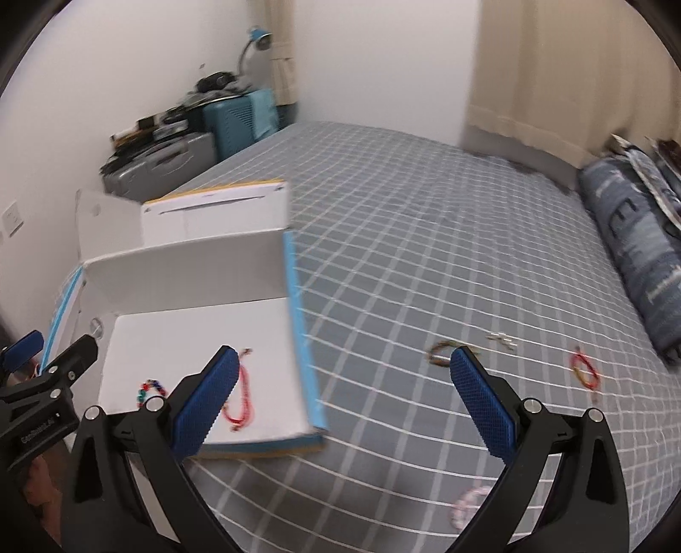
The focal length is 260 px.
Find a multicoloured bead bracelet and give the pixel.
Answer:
(148,386)

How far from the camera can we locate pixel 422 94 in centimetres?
90.1

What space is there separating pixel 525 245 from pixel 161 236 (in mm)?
875

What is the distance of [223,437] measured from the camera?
0.227 meters

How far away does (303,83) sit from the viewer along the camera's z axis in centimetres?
104.3

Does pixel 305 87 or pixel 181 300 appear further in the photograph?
pixel 305 87

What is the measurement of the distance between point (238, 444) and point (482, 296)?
42.3cm

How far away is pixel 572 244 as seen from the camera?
0.594m

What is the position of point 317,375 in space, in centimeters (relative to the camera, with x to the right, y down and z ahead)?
(-3.7, 11.9, 30.0)

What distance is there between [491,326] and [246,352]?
36.2 centimetres

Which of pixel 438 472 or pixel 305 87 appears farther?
pixel 305 87

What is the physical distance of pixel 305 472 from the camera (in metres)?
0.214

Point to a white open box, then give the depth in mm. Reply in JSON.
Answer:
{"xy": [192, 272], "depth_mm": 307}

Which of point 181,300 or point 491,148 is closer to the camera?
point 181,300

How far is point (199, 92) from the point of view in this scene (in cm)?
79.2

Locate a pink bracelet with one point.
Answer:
[469,504]

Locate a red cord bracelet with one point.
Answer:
(246,403)

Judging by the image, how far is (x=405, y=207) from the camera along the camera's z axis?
64.9 cm

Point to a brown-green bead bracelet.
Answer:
[441, 353]

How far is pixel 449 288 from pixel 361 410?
26.2 cm

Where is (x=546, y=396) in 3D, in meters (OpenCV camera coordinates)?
(0.281, 0.169, 0.264)

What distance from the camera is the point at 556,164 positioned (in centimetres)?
81.3
